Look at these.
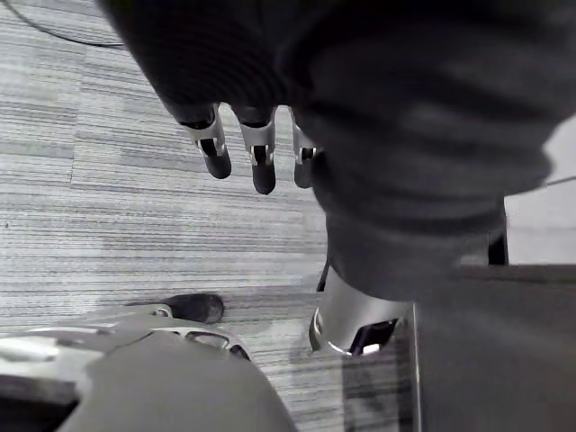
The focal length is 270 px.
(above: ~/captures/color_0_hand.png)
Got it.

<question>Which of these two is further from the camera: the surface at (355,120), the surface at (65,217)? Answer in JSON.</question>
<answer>{"value": "surface at (65,217)"}</answer>
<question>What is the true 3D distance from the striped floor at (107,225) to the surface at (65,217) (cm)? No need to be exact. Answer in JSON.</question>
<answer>{"value_cm": 7}</answer>
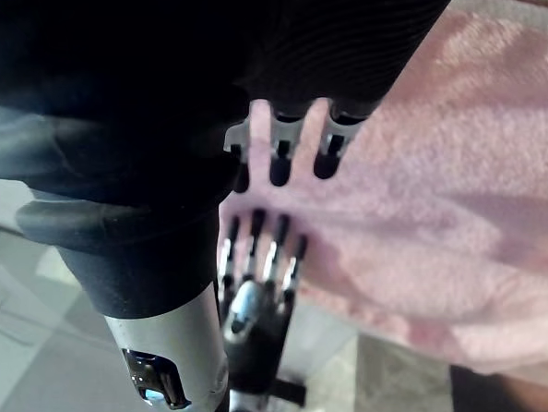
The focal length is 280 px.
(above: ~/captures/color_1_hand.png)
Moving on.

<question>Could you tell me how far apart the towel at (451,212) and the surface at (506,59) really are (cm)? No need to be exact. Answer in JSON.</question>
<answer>{"value_cm": 13}</answer>
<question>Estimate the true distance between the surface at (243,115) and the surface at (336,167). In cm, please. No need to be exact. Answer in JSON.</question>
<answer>{"value_cm": 12}</answer>
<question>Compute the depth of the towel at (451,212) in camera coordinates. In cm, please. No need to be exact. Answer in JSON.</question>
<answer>{"value_cm": 26}</answer>
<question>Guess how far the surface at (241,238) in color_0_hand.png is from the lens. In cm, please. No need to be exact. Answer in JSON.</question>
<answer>{"value_cm": 60}</answer>
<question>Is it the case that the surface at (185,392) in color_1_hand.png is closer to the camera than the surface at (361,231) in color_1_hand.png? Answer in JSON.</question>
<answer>{"value": true}</answer>
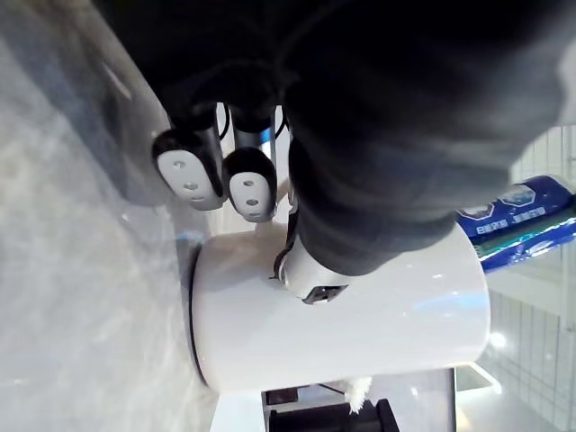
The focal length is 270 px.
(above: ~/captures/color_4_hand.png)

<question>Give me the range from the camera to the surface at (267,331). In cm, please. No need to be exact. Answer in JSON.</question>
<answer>{"value_cm": 15}</answer>
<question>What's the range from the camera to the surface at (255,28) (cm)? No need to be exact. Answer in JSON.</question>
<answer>{"value_cm": 6}</answer>
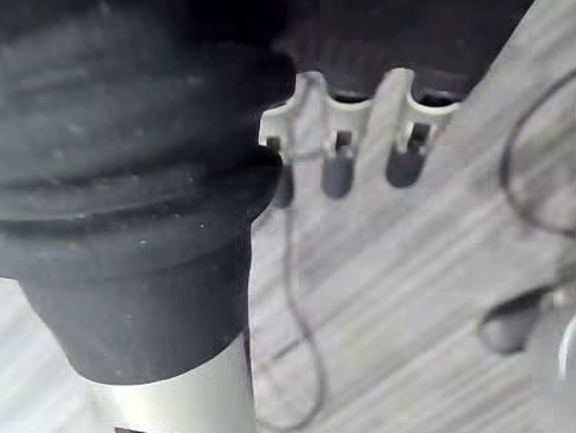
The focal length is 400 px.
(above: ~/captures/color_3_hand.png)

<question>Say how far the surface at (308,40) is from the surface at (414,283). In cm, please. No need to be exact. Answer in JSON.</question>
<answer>{"value_cm": 50}</answer>
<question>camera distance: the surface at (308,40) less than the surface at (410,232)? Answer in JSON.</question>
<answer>{"value": true}</answer>
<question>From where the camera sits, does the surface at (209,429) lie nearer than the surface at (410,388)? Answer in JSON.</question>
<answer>{"value": true}</answer>
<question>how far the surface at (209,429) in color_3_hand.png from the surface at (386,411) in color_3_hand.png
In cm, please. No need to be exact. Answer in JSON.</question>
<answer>{"value_cm": 53}</answer>
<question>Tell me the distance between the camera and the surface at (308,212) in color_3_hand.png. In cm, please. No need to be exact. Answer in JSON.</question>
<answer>{"value_cm": 60}</answer>
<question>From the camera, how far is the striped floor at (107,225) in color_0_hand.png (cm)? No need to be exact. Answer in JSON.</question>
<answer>{"value_cm": 54}</answer>
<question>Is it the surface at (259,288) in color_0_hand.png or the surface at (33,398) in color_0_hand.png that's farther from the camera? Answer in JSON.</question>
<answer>{"value": "surface at (259,288) in color_0_hand.png"}</answer>
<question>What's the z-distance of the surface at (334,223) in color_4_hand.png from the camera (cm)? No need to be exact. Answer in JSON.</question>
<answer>{"value_cm": 9}</answer>
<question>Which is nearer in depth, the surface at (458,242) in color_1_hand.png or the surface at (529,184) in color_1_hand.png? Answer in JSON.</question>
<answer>{"value": "surface at (529,184) in color_1_hand.png"}</answer>
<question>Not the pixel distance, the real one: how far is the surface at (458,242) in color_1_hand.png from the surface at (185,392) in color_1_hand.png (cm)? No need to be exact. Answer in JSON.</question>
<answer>{"value_cm": 28}</answer>
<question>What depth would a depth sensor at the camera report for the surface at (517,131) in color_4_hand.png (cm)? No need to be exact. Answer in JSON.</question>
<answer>{"value_cm": 5}</answer>
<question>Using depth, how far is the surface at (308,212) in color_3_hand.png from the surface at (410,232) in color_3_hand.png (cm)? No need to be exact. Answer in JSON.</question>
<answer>{"value_cm": 15}</answer>
